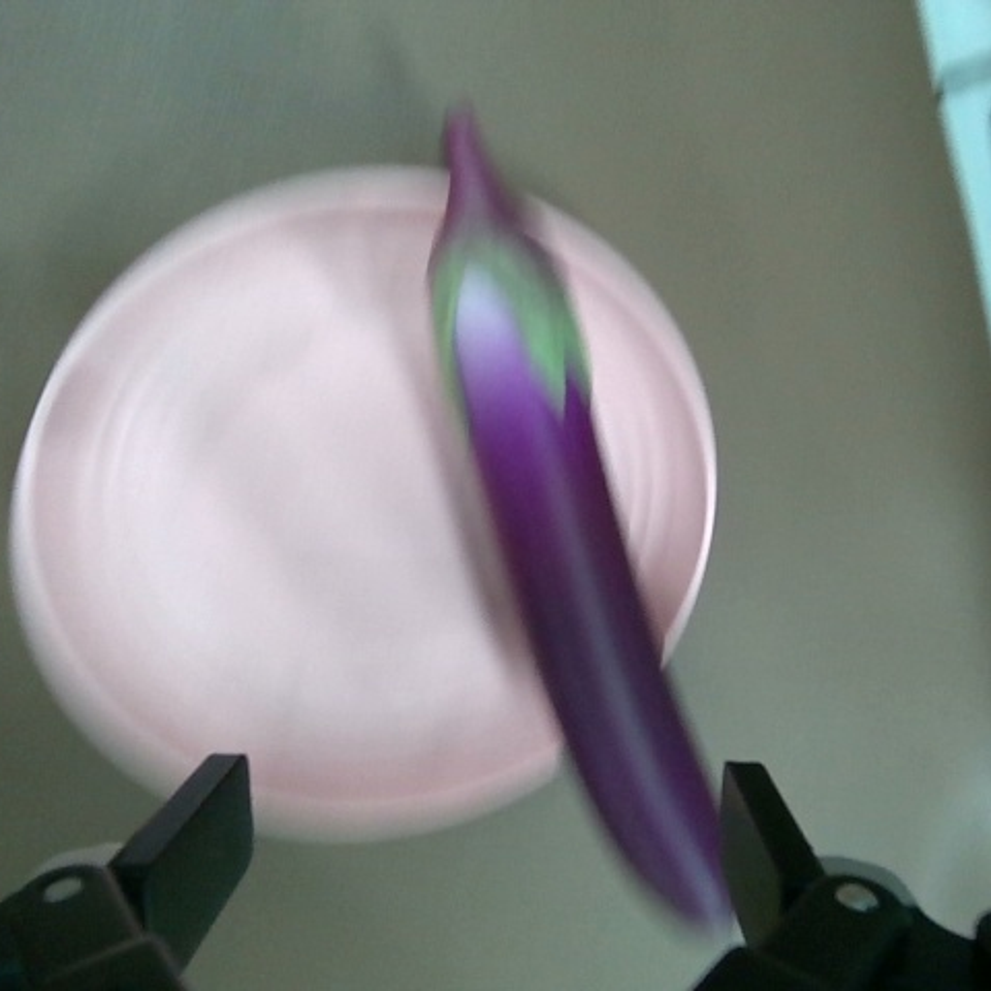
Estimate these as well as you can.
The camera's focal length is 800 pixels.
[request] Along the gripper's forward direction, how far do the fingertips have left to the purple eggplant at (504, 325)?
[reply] 3.8 centimeters
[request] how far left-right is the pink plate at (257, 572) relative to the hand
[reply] left: 7.5 centimeters
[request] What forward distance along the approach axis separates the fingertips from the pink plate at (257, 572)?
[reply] 8.2 centimeters
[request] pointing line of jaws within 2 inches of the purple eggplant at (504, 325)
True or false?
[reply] false
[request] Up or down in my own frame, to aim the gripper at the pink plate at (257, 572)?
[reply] up
